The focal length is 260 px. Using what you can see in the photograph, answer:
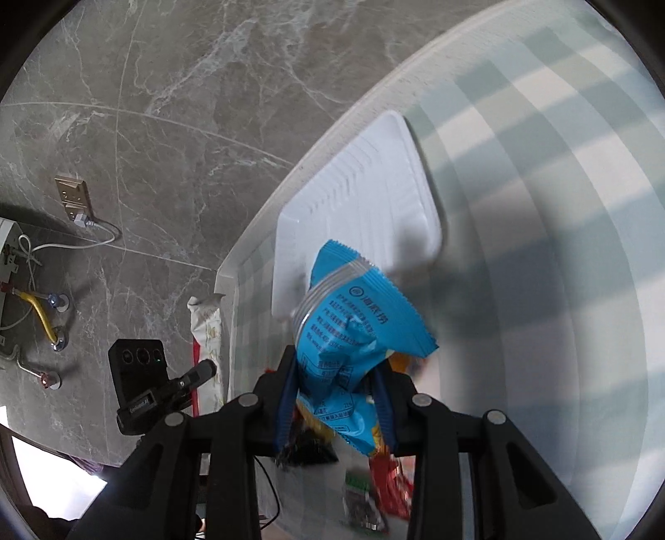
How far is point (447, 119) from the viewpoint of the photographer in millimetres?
205

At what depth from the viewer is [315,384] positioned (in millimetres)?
99

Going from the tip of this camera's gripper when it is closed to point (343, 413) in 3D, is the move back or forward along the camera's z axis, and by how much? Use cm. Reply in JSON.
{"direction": "back", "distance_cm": 2.7}

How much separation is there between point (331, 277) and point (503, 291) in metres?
0.130

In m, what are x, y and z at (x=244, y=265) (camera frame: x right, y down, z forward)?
(-0.224, -0.059, 0.609)

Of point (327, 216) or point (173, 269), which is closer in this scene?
point (327, 216)

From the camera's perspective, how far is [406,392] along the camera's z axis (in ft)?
0.274

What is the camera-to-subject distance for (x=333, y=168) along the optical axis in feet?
1.066

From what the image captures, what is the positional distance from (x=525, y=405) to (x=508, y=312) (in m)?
0.064

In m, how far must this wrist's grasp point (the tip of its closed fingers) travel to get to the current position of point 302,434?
0.206

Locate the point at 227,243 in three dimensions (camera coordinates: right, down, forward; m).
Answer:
(-0.249, -0.107, 0.554)

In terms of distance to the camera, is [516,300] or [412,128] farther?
[412,128]

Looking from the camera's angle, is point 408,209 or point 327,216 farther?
point 327,216

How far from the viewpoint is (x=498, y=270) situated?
0.507ft

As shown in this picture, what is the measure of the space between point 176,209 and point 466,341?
1.693ft

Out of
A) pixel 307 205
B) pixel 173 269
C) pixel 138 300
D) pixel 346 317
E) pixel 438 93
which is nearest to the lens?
pixel 346 317

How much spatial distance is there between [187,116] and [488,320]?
1.303 feet

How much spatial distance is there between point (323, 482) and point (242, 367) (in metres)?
0.342

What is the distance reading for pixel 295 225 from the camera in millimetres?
416

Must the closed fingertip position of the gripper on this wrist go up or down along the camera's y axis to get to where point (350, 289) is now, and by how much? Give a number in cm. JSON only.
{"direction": "up", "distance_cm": 3.6}

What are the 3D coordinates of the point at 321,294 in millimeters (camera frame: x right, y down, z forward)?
(-5, 2, 93)

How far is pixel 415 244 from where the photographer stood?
222 mm

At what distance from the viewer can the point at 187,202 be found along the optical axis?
402mm

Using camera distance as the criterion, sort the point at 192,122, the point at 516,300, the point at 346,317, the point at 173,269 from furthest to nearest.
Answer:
1. the point at 173,269
2. the point at 192,122
3. the point at 516,300
4. the point at 346,317

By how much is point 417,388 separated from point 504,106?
0.874ft

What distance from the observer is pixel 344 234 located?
0.312 meters

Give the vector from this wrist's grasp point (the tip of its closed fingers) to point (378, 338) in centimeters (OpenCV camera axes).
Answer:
(1.4, -1.9, -4.1)
